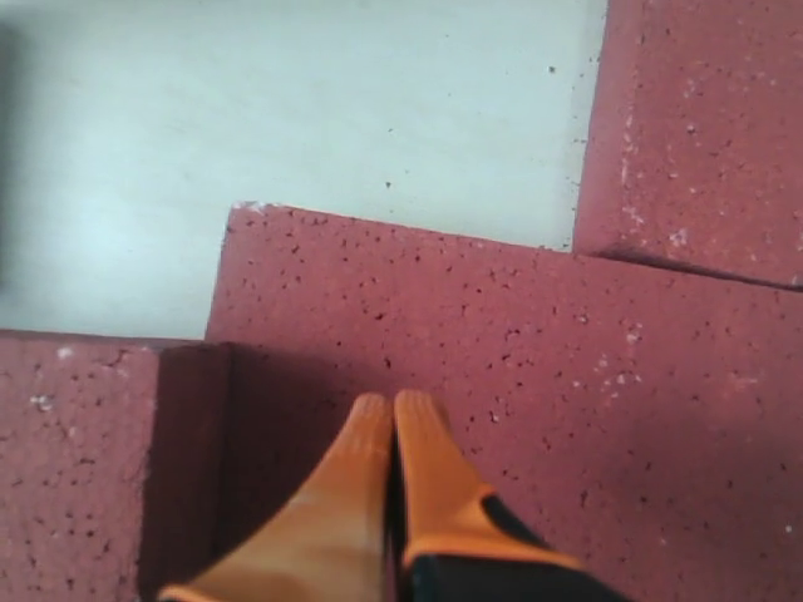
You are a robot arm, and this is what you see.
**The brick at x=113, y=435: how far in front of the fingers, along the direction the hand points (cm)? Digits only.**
1.5

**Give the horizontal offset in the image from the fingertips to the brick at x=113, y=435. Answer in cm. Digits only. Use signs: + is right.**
-6.2

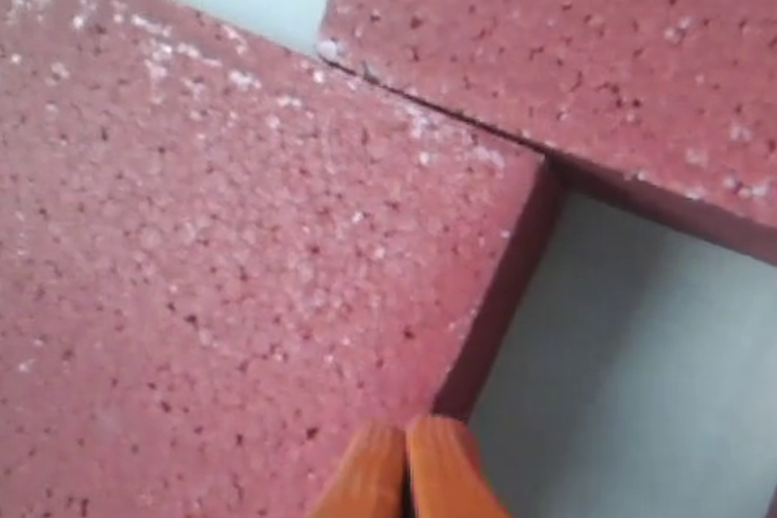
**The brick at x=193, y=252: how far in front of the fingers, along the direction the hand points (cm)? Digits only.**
4.2

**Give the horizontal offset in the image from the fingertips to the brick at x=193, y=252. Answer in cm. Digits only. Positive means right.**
-4.0

